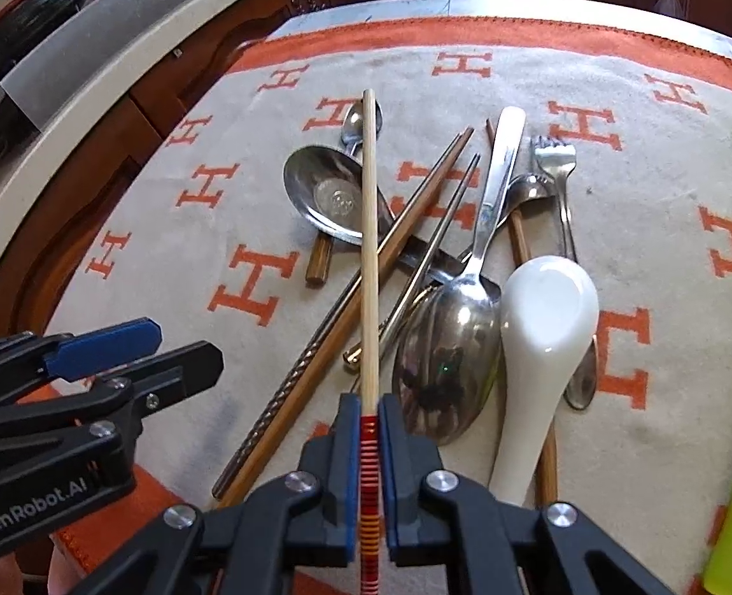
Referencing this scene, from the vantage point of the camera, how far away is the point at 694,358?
119 mm

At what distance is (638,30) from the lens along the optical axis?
0.249 m

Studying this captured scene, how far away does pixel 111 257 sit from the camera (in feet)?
0.882

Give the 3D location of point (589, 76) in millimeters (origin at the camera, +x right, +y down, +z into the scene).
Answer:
(165, -165, 219)

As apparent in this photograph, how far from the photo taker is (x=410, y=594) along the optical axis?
0.361 feet

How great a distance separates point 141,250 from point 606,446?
30.7 centimetres

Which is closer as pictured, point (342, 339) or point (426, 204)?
point (342, 339)

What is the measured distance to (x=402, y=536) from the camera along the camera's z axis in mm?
66

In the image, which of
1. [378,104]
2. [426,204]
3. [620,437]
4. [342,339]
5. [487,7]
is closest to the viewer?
[620,437]

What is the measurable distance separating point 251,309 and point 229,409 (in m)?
0.054

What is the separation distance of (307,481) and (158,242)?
0.238 m

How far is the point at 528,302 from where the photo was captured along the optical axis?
0.439 feet

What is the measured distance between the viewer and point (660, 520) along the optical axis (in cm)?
9.5

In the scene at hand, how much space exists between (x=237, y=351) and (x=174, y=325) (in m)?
0.054

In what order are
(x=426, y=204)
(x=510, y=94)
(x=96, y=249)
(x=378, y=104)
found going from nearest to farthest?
(x=426, y=204)
(x=510, y=94)
(x=378, y=104)
(x=96, y=249)

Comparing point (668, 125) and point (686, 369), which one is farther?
point (668, 125)

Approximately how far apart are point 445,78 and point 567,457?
261 millimetres

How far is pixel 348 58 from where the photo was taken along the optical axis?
31.3 cm

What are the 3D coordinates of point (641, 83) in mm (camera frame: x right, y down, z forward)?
(207, -162, 204)

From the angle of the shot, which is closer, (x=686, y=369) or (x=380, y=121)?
(x=686, y=369)

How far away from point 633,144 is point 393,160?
0.492 feet

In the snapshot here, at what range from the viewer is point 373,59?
30.0 centimetres

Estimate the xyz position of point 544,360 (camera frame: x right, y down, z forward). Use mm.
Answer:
(60, 21, 120)
